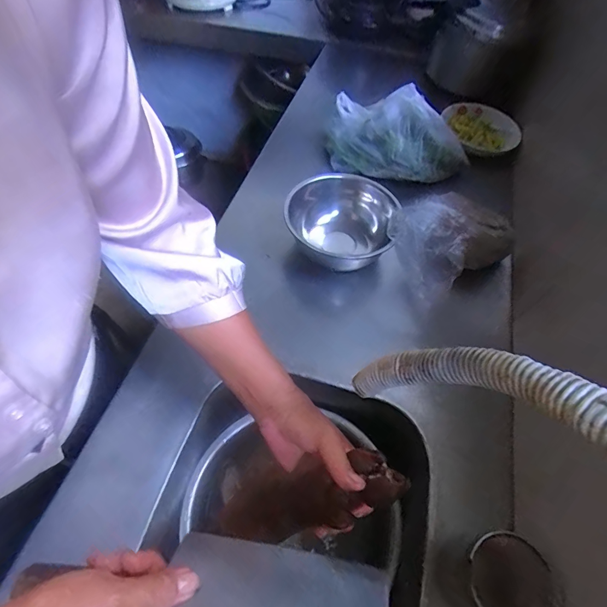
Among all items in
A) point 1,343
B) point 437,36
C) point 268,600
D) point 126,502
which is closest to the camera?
point 1,343

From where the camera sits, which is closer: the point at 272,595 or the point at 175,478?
the point at 272,595

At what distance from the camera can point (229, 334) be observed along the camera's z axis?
384 millimetres

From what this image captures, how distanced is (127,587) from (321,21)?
4.711ft

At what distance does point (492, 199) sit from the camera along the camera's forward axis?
0.704m

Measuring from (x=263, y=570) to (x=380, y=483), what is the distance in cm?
11.4

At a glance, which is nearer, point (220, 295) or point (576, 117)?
point (220, 295)

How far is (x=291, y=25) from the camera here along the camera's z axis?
125.5 cm

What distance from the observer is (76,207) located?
23.5 cm

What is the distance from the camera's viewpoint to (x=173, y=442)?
49.0cm

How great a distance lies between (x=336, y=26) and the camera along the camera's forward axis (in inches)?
46.52

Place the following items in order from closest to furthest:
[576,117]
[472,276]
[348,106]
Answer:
1. [472,276]
2. [576,117]
3. [348,106]

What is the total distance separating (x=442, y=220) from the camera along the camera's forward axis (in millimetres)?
550

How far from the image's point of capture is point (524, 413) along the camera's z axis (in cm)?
42.9

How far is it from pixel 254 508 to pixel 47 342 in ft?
1.356

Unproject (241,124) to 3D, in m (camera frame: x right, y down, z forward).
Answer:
(-0.225, -0.648, 1.385)

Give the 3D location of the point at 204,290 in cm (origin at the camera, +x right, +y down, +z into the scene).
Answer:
(-9.5, -1.3, 36.6)

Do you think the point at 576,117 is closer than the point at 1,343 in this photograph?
No

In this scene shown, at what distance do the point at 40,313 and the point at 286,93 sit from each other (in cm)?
121.6

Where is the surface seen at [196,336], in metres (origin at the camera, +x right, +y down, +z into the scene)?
(-0.109, 0.033, 0.387)

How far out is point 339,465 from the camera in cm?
33.2

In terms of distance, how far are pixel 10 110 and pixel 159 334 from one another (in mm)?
357

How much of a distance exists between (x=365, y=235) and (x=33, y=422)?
541 millimetres
